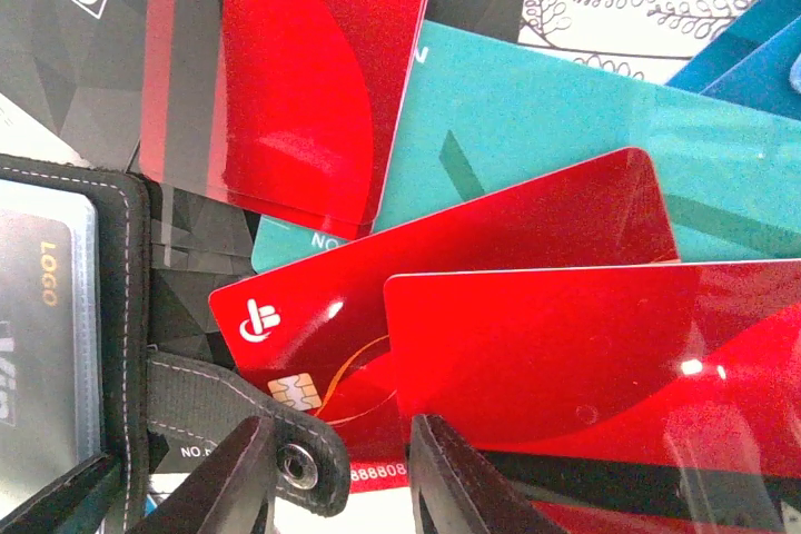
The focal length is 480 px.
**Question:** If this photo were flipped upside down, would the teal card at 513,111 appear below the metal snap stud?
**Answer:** yes

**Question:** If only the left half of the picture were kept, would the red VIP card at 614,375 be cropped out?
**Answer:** yes

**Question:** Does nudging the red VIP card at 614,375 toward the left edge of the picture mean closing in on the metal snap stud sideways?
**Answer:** yes

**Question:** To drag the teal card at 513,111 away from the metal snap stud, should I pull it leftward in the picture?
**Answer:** no

